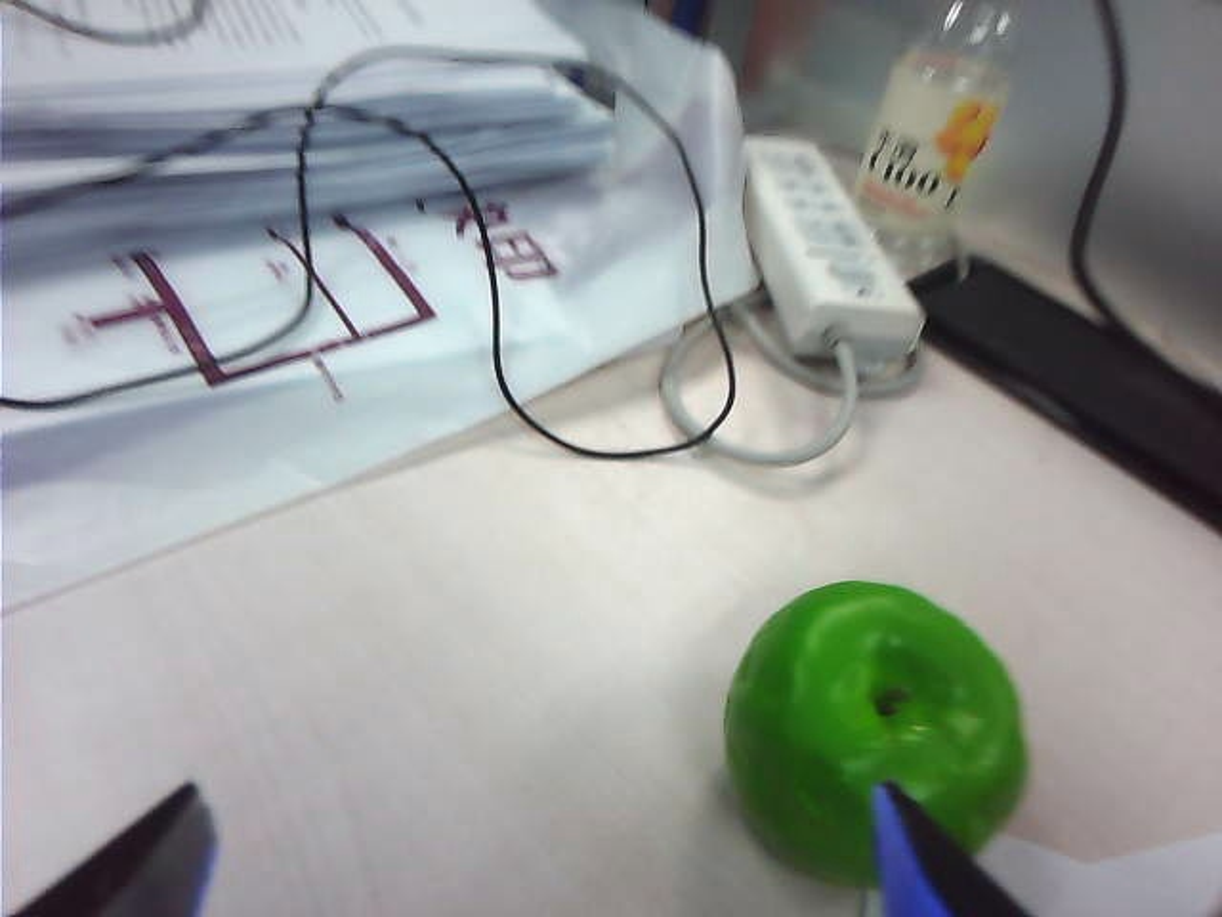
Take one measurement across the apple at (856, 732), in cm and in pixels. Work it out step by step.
Real size ≈ 7.9 cm
Edges: (731, 777), (1010, 679)
Size in pixels = √((1010 − 731)² + (777 − 679)²) = 296 px
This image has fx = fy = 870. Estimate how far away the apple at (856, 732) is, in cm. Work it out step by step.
Distance = focal length × real size / size in pixels = 870 × 7.9 / 296 = 23.2 cm
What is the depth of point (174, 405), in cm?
32.5
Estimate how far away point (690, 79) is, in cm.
48.7
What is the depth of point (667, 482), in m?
0.361
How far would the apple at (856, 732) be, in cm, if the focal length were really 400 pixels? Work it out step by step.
Distance = focal length × real size / size in pixels = 400 × 7.9 / 296 = 10.7 cm
